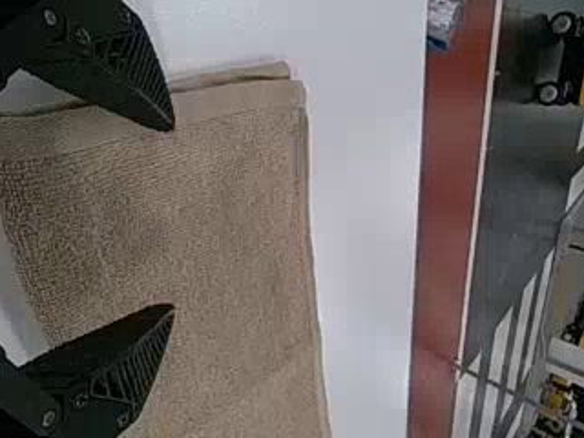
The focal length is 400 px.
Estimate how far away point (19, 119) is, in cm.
15.0
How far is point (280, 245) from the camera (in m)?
0.276
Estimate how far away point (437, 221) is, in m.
2.477
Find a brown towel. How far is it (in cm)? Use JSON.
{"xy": [154, 218], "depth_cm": 20.0}
